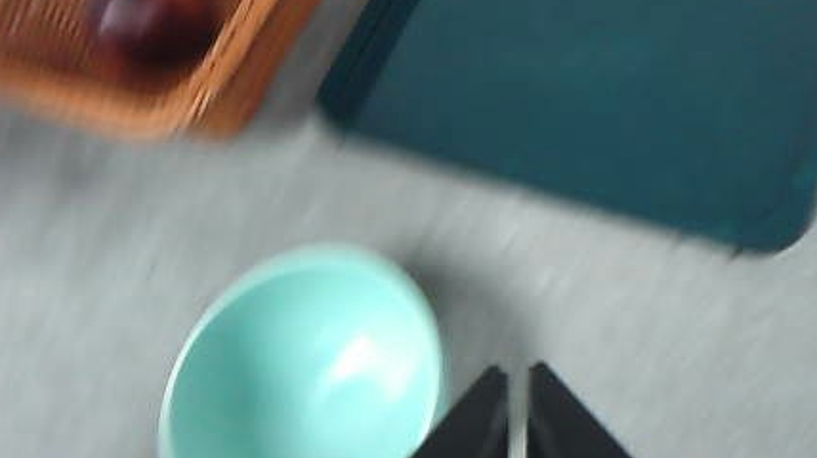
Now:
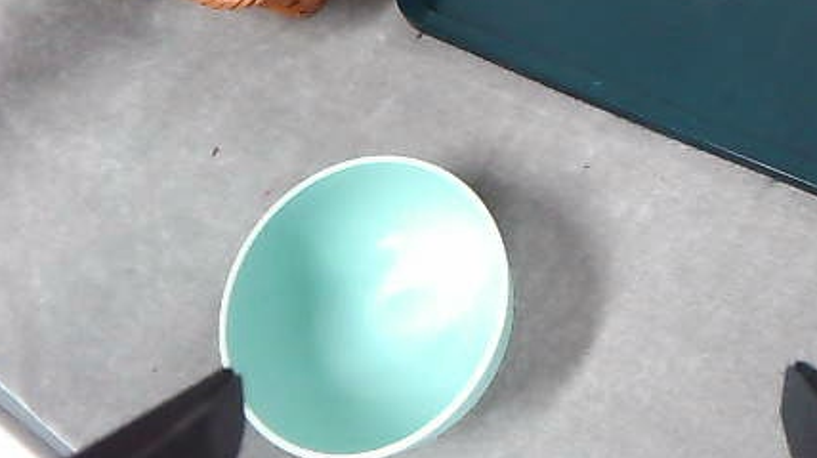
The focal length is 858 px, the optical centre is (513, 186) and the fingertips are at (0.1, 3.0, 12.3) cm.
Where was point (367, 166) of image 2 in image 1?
[298, 270]
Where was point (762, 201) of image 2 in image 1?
[673, 259]
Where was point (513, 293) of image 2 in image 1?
[446, 373]
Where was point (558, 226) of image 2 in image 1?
[488, 304]
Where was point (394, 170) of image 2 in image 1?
[324, 270]
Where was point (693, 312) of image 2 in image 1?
[620, 371]
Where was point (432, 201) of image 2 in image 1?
[362, 295]
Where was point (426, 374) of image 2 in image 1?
out of view
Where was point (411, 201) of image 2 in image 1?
[342, 298]
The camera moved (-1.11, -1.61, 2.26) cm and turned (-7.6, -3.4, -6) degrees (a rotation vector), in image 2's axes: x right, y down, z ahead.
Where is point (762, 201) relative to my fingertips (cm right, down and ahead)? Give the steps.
Match in image 1: (673, 259)
Lens distortion: small
Without the rotation = (673, 259) rotated by (7.6, 3.4, 6) degrees = (723, 165)
Parallax in x = 723 − 762 = -39 px
Pixels from centre = 723 − 513 = 210 px
Depth = (focal length × move right − pixels from centre × move ahead) ÷ parallax = (858 × (-1.11) − 210 × 2.26) ÷ (-39) = (-952.38 − 474.6) ÷ (-39) = -1426.98 ÷ (-39) = 36.6 cm
Right of the camera = (x − centre x) × depth ÷ focal length = (762 − 513) × 36.6 ÷ 858 = 10.6 cm
Down from the camera = (y − centre y) × depth ÷ focal length = (201 − 186) × 36.6 ÷ 858 = 0.6 cm
From the fingertips = (right, down, depth) − fingertips = (10.6, 0.6, 36.6) − (0.1, 3.0, 12.3) = (10.5, -2.4, 24.3) cm
Between the fingers? no
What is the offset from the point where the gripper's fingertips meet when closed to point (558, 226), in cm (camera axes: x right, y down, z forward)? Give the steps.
Match in image 1: (488, 304)
Lens distortion: small
Without the rotation = (488, 304) rotated by (7.6, 3.4, 6) degrees = (533, 189)
Parallax in y = 189 − 226 = -37 px
Pixels from centre = 189 − 186 = 3 px
Depth = (focal length × move down − pixels from centre × move ahead) ÷ parallax = (858 × (-1.61) − 3 × 2.26) ÷ (-37) = (-1381.38 − 6.78) ÷ (-37) = -1388.16 ÷ (-37) = 37.5 cm
Right of the camera = (x − centre x) × depth ÷ focal length = (558 − 513) × 37.5 ÷ 858 = 2.0 cm
Down from the camera = (y − centre y) × depth ÷ focal length = (226 − 186) × 37.5 ÷ 858 = 1.7 cm
From the fingertips = (right, down, depth) − fingertips = (2.0, 1.7, 37.5) − (0.1, 3.0, 12.3) = (1.9, -1.3, 25.2) cm
Between the fingers? no
